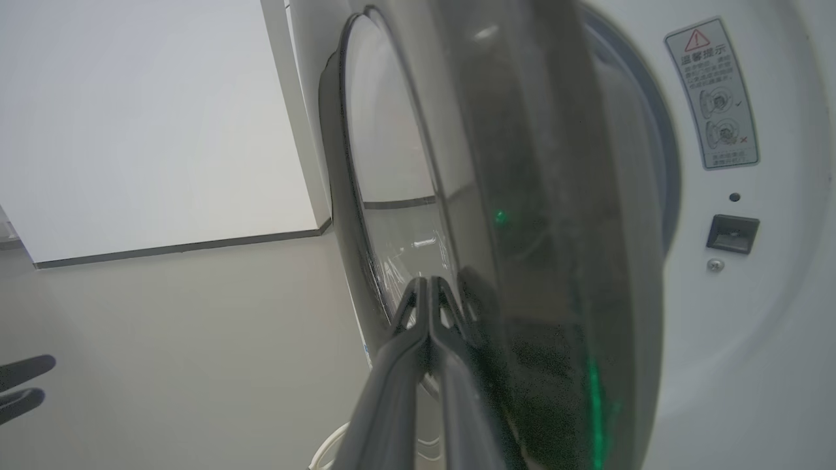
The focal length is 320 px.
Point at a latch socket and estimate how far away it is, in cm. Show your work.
Location: (732, 233)
Endpoints: (729, 251), (736, 216)
Apparent span = sqrt((736 - 729)^2 + (251 - 216)^2) = 36 px
Actual span: about 2.1 cm
Depth = focal length * actual span / apparent span = 320 * 2.1 / 36 = 18.7 cm
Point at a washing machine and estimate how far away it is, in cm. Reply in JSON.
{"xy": [751, 339], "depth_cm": 18.1}
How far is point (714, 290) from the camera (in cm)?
19.5
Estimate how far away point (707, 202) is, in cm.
18.4
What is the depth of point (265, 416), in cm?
65.0
